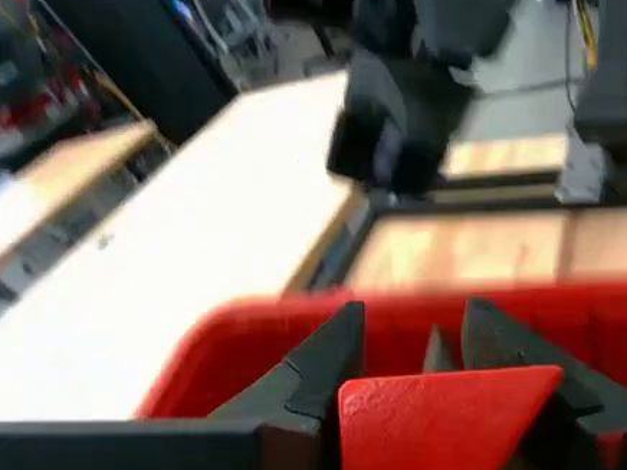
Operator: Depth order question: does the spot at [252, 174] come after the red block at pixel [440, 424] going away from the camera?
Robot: yes
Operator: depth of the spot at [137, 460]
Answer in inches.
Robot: Approximately 1.5 in.
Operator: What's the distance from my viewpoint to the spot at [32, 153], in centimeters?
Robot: Close to 247.8 cm.
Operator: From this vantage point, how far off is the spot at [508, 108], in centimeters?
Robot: I'd say 247.5 cm.
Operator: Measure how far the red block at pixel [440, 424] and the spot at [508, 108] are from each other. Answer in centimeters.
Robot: Roughly 273.5 cm in a straight line.
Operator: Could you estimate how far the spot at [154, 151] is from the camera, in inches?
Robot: 123.8 in from the camera.
